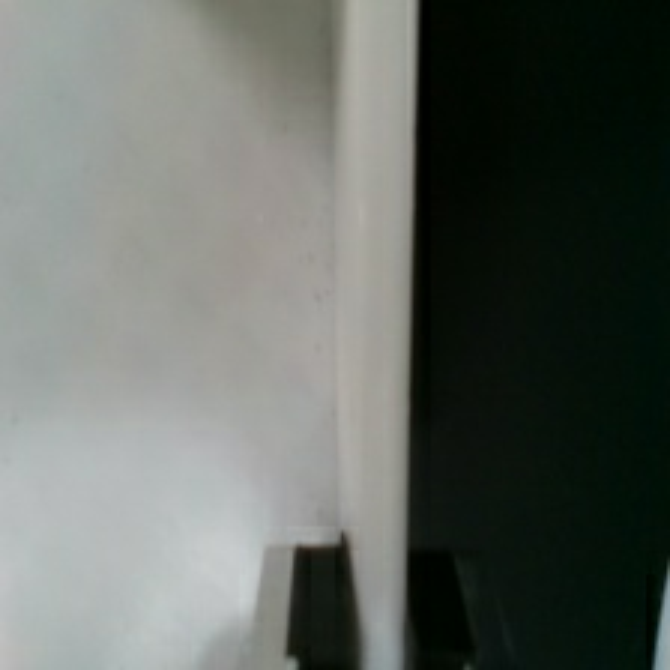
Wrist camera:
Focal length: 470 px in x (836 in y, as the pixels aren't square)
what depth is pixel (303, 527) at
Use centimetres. 11.1 centimetres
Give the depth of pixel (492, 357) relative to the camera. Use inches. 3.9 inches
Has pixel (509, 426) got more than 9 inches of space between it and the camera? No
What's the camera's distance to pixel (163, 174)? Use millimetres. 93 millimetres
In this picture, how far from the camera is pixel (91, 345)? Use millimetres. 96 millimetres
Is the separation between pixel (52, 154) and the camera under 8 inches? Yes
